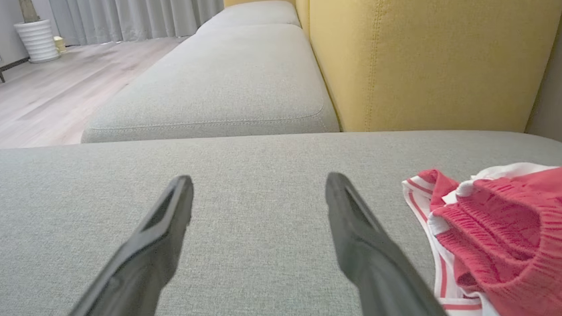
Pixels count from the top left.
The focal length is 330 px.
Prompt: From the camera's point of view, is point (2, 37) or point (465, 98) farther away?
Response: point (2, 37)

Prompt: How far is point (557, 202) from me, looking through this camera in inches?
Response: 7.6 inches

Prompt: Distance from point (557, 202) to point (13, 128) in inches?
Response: 81.5 inches

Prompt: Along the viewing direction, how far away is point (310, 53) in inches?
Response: 42.8 inches

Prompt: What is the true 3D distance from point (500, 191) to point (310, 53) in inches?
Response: 37.1 inches

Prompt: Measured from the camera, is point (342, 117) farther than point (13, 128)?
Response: nope

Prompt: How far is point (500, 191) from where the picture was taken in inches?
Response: 8.6 inches

